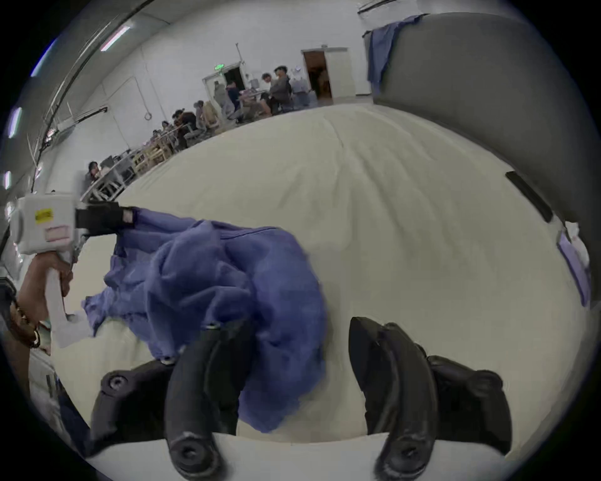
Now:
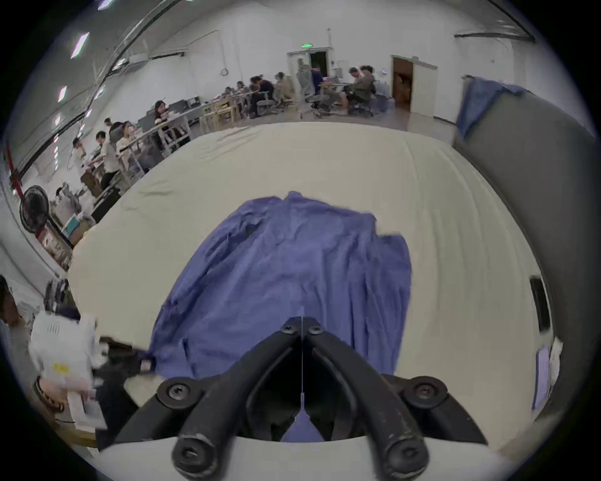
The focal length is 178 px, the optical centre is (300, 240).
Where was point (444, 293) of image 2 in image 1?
[409, 226]
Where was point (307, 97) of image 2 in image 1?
[229, 115]
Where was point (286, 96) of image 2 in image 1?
[211, 121]
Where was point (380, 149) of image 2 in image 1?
[293, 125]
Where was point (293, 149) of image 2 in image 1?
[205, 158]
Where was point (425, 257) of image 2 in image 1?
[364, 194]
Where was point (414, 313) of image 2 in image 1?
[373, 269]
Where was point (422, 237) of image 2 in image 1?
[353, 177]
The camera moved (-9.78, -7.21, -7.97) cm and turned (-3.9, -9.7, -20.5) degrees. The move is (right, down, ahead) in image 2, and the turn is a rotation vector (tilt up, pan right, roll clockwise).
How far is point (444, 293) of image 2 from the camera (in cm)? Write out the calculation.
Match in image 1: (409, 226)
Lens distortion: too large to triangulate
Estimated depth ~ 24.5 cm
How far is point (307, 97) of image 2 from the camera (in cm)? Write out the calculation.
Match in image 1: (229, 115)
Lens distortion: too large to triangulate
Estimated depth ~ 281.3 cm
